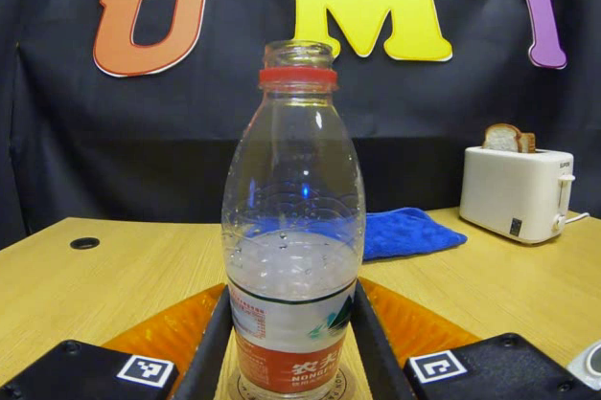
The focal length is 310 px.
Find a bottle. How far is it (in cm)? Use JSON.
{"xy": [293, 231], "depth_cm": 9.9}
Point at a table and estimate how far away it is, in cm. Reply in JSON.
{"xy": [66, 288], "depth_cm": 26.2}
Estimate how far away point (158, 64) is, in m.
0.536
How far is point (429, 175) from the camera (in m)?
0.553
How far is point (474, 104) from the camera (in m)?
0.540
